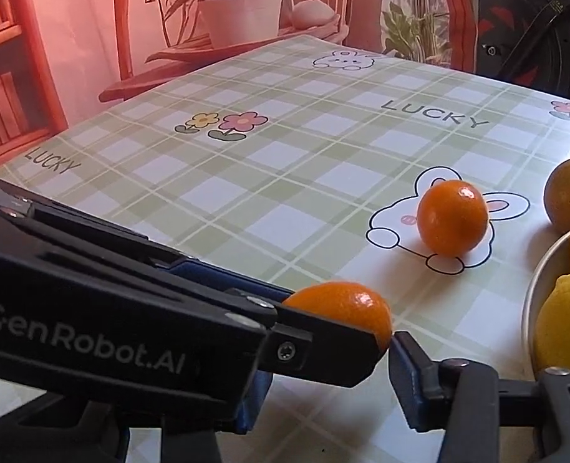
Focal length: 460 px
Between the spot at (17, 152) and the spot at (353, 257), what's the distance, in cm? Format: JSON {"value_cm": 58.5}
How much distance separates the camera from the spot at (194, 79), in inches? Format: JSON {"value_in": 20.0}
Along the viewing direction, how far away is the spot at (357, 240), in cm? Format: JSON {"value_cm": 24.3}
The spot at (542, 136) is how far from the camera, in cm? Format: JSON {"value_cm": 31.6}
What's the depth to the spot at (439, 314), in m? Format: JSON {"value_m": 0.194}
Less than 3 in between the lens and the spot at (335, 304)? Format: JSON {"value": false}
